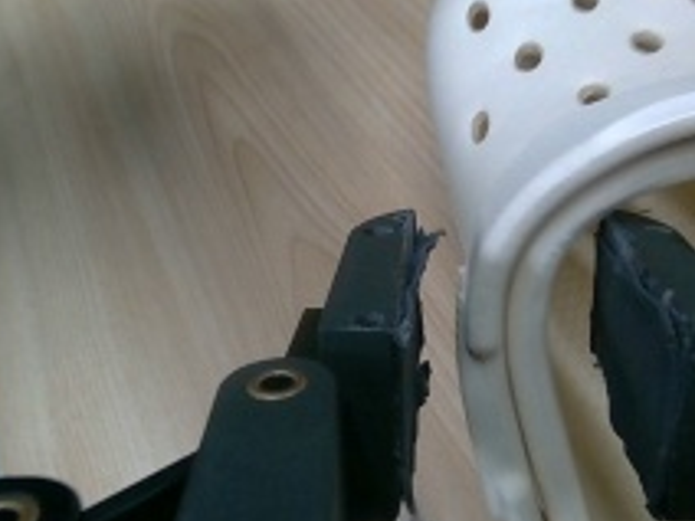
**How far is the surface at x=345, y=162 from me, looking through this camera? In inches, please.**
10 in

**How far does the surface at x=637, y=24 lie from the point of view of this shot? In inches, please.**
6 in

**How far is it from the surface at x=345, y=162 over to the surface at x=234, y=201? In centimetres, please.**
5 cm

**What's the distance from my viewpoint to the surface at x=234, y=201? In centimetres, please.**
27 cm

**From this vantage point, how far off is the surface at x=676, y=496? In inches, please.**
3 in

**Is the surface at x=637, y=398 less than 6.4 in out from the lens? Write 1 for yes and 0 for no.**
1

